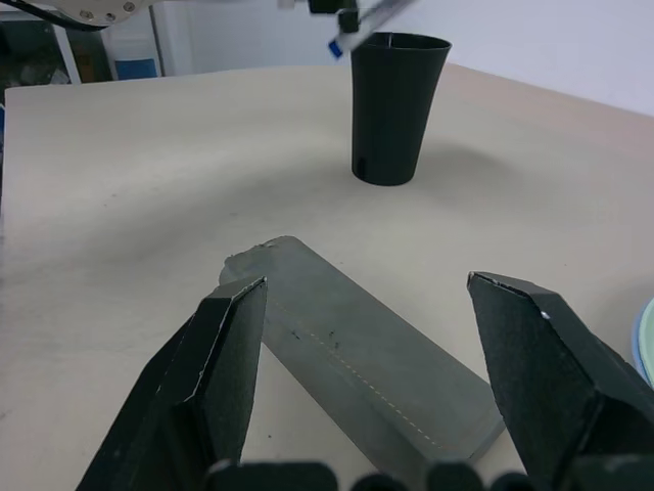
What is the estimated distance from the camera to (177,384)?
2.29 inches

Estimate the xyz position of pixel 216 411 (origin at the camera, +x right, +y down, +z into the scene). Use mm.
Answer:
(-17, 26, 63)

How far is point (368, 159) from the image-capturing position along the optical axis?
11.50 inches

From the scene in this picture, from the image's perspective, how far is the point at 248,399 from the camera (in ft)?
0.281

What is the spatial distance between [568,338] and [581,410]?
1.1cm

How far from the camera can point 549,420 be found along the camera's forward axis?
6.5 cm

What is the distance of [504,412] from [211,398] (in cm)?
5.9

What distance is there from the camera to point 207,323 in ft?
0.224

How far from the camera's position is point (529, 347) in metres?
0.070

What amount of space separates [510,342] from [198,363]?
0.057 m

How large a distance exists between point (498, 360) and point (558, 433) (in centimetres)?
2.0

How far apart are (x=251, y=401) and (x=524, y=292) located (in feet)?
0.203

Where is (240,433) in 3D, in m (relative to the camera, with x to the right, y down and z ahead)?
(-0.016, 0.036, 0.077)

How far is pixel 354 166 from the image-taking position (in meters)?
0.311

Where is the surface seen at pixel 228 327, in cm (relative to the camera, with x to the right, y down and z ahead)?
(-1.6, 1.4, 6.8)

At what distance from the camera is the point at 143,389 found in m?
0.059

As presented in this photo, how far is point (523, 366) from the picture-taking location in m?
0.072
